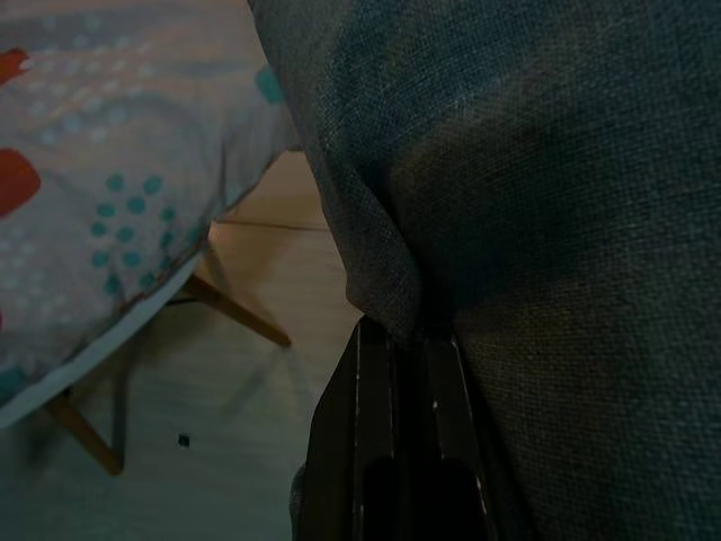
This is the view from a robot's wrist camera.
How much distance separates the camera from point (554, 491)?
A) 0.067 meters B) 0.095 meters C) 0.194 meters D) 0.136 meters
A)
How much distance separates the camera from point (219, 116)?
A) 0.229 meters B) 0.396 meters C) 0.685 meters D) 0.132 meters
B)
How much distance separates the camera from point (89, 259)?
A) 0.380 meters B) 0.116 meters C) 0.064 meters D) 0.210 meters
A)
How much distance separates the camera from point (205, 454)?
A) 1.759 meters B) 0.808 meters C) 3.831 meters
B)
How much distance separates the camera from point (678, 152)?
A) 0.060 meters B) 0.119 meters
A)
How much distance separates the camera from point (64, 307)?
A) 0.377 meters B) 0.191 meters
A)
